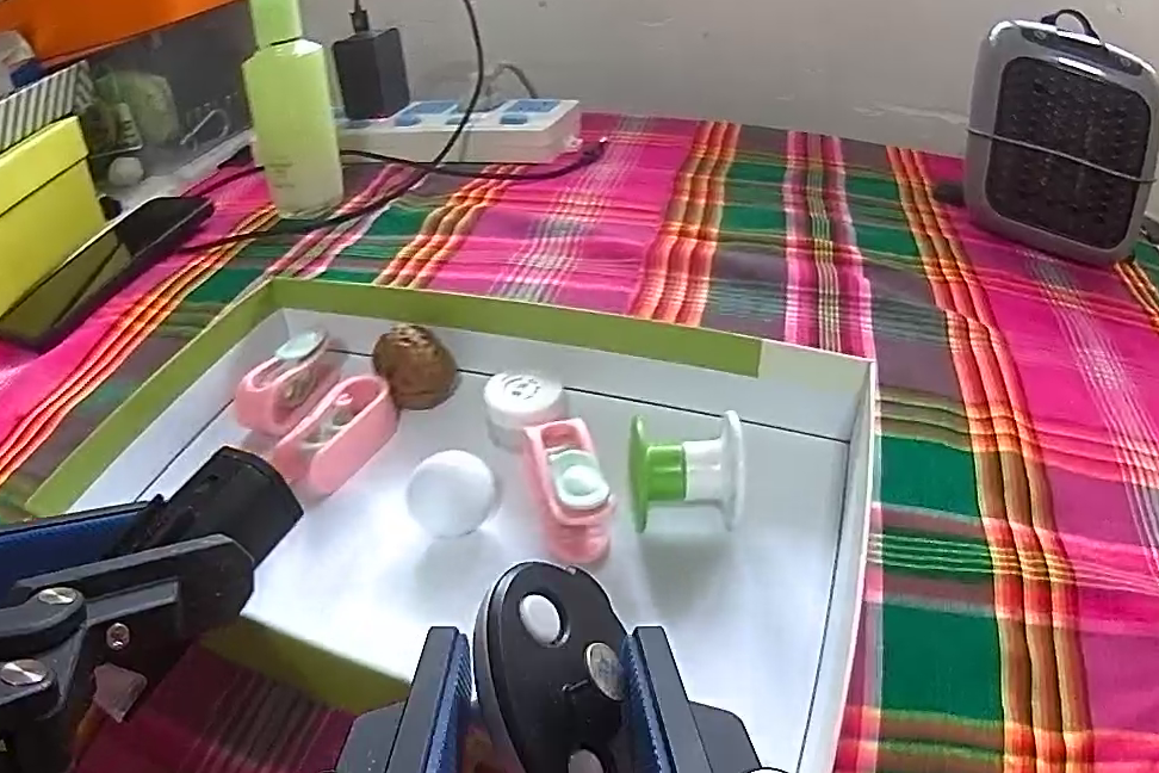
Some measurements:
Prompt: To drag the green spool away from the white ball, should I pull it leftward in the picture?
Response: no

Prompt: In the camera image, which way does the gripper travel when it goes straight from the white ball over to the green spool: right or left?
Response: right

